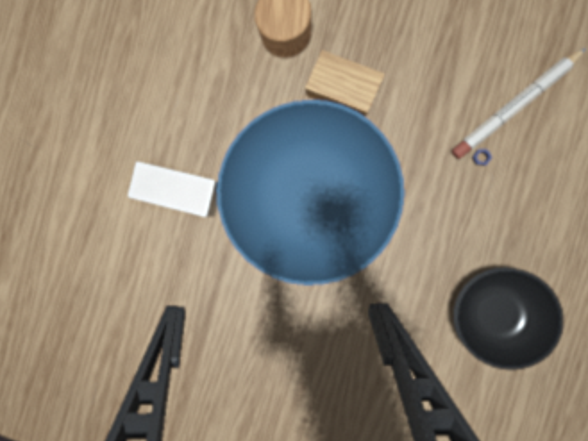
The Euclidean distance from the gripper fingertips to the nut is 33cm.
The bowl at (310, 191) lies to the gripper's right.
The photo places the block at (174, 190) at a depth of 42cm.
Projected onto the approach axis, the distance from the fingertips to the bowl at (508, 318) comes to 18cm.
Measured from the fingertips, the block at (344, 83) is 30cm away.
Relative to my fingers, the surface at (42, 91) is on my left.
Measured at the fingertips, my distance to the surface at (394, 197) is 27cm.
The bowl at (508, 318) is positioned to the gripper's right.
